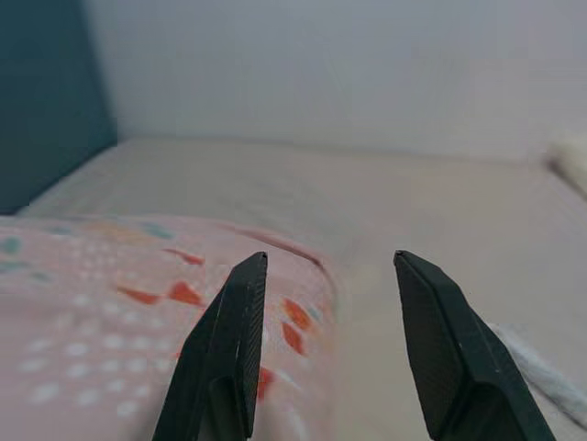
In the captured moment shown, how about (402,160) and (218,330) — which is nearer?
(218,330)

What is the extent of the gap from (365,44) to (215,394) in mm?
952

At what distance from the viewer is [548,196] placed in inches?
33.95

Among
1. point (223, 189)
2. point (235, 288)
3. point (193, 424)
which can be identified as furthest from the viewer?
point (223, 189)

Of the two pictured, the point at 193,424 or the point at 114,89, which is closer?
the point at 193,424

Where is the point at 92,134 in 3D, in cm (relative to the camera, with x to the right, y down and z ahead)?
(-50.4, -19.7, 90.2)

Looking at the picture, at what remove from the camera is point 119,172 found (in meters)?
0.848

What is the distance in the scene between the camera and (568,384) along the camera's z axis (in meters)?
0.420

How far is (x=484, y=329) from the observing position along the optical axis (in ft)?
0.249

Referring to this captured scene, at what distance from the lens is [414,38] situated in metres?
0.878

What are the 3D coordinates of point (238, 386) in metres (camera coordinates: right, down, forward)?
(-0.011, 0.033, 0.070)

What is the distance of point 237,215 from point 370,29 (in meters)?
0.546

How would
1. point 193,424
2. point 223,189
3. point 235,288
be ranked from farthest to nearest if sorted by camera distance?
point 223,189
point 235,288
point 193,424

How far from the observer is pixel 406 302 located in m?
0.099

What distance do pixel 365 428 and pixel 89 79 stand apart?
941 millimetres

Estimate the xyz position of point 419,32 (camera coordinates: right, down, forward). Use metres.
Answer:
(0.298, -0.434, 0.872)

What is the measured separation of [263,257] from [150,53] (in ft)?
3.171

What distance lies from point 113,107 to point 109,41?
162 mm

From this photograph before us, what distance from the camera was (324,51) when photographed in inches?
35.33

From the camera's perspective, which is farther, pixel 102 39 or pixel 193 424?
pixel 102 39

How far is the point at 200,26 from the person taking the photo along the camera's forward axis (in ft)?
2.862

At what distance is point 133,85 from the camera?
37.33 inches

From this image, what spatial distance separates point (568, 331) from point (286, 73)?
77.7 cm
